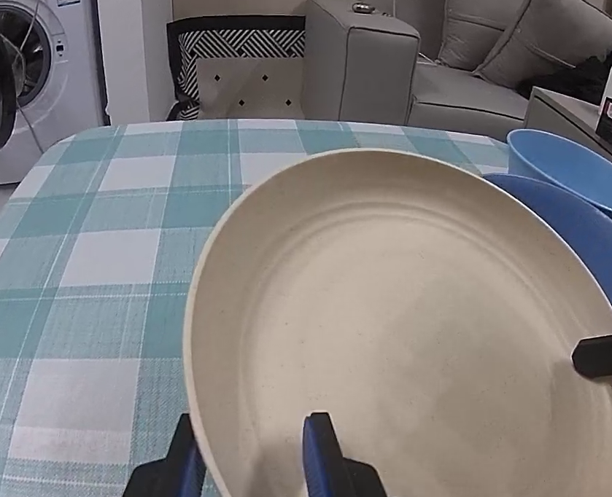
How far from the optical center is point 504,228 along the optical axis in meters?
0.21

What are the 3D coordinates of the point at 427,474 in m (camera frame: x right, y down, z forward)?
(0.043, 0.074, 0.133)

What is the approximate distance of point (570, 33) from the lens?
112.3cm

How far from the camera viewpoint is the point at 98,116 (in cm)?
121.5

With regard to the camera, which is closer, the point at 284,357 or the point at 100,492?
the point at 284,357

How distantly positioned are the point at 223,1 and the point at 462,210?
1.68 m

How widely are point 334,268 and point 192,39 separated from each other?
1.70 meters

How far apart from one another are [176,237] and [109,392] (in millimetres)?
161

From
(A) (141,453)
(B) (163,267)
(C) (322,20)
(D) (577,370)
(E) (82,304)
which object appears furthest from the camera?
(C) (322,20)

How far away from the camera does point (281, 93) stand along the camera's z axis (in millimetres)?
1792

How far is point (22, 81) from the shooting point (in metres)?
1.06

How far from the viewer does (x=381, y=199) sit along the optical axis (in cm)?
20.1

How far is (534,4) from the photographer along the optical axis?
1097mm

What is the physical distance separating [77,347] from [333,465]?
23.4 centimetres

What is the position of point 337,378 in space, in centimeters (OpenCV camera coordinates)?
(1.1, 4.4, 14.6)

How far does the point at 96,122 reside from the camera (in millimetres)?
1214

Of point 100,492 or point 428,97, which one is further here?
point 428,97
